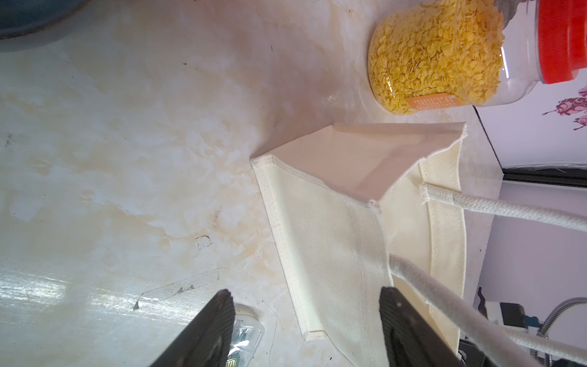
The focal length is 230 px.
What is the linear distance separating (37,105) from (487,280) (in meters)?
1.022

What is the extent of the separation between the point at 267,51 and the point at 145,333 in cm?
26.7

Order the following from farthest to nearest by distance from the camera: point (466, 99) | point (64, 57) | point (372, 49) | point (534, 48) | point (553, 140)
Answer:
point (553, 140) > point (372, 49) > point (466, 99) > point (534, 48) > point (64, 57)

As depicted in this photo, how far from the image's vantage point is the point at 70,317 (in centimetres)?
17.9

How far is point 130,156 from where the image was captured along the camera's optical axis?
0.610 ft

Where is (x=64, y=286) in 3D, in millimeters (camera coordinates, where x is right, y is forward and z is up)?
(-162, 175, -68)

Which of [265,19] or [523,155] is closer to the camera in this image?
[265,19]

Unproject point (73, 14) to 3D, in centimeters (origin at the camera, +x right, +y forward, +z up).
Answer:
(-14.2, 15.3, 10.3)

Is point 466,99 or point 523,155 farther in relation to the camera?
point 523,155

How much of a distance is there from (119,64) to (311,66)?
0.185 metres

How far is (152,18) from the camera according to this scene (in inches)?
7.19

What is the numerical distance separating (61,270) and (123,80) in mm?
134

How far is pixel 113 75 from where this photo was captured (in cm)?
17.4

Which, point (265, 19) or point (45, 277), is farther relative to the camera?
point (265, 19)

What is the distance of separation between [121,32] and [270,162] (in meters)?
0.146

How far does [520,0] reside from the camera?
0.638 ft

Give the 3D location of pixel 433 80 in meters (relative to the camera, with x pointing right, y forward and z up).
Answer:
(0.165, 0.263, 0.114)

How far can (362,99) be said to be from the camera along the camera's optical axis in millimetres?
325

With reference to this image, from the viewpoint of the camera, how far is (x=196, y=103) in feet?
0.679

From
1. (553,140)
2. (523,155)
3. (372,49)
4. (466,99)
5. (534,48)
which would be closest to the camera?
(534,48)

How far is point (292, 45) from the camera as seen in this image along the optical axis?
253 mm

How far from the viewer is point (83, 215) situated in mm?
175

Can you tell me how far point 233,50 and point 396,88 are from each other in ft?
0.697
